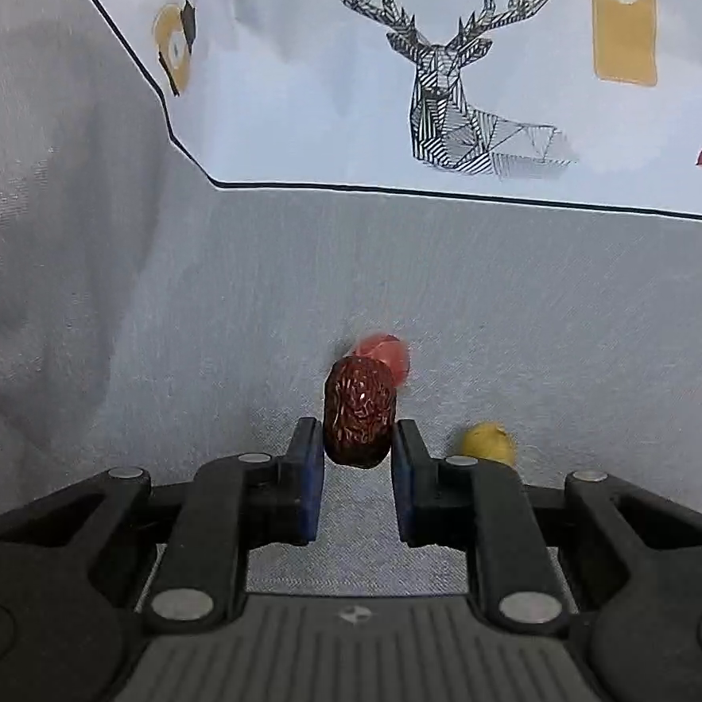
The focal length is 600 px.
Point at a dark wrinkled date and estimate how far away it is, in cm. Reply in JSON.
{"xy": [358, 388], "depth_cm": 16.0}
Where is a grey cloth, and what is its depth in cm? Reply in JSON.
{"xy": [0, 294], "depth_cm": 19.0}
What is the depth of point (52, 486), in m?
0.228
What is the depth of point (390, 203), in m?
0.373
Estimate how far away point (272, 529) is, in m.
0.099
